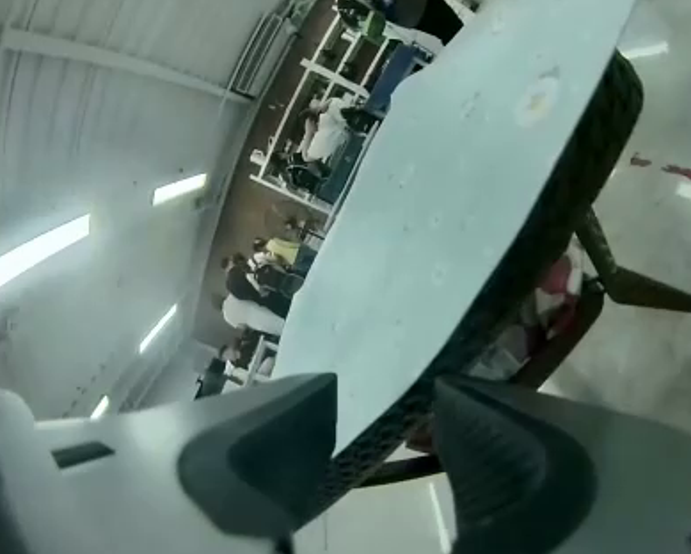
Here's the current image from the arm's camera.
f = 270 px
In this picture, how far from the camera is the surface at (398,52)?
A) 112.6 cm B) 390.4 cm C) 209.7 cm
C)
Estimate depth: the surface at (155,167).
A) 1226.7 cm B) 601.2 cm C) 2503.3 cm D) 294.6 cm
D)
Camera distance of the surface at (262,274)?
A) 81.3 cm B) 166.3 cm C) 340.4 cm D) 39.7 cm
C)
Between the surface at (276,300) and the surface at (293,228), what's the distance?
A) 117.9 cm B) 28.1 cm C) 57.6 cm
A)
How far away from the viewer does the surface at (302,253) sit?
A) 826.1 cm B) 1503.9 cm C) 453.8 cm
C)
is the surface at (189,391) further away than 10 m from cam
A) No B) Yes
A)
